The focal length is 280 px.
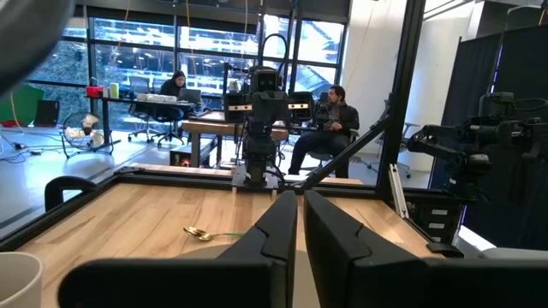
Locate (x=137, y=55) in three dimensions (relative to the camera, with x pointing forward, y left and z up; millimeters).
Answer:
(4138, 2079, 1529)

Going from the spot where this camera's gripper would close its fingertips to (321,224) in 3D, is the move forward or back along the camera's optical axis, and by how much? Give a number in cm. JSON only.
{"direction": "back", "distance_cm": 3.0}

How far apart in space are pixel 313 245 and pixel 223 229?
0.49m

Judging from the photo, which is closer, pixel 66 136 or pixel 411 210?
pixel 411 210

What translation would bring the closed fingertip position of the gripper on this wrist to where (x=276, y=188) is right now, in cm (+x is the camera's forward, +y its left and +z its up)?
(64.8, 0.7, -6.8)

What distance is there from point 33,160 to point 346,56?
14.331ft

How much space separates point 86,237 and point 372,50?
4420 mm

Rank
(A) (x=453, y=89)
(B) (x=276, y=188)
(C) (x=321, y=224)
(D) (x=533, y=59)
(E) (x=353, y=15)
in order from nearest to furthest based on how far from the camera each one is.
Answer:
1. (C) (x=321, y=224)
2. (B) (x=276, y=188)
3. (D) (x=533, y=59)
4. (A) (x=453, y=89)
5. (E) (x=353, y=15)

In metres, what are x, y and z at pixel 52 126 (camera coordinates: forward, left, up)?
(4.097, 3.332, 0.458)

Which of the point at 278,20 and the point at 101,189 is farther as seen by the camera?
the point at 278,20

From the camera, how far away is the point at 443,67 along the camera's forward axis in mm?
3572

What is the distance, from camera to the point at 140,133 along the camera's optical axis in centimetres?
410.1

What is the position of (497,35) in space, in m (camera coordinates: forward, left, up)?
(2.383, -1.922, 1.055)

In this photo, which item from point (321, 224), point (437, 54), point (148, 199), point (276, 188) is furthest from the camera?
point (437, 54)

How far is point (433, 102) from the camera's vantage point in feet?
11.99

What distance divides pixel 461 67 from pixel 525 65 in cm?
57.5

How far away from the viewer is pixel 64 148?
3.69 metres

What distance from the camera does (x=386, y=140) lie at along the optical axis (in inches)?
29.65

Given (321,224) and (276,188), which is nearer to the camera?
(321,224)

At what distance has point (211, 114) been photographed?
91.38 inches

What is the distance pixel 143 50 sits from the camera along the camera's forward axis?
4132 mm

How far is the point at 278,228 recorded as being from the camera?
73 millimetres

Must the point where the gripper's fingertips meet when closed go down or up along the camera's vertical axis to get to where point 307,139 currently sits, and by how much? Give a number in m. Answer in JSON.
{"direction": "up", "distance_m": 0.201}

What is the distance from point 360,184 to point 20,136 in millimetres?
5043

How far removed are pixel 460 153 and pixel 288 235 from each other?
89.2 centimetres

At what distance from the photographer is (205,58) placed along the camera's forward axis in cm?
417.8

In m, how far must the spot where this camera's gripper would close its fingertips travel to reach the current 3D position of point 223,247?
0.41
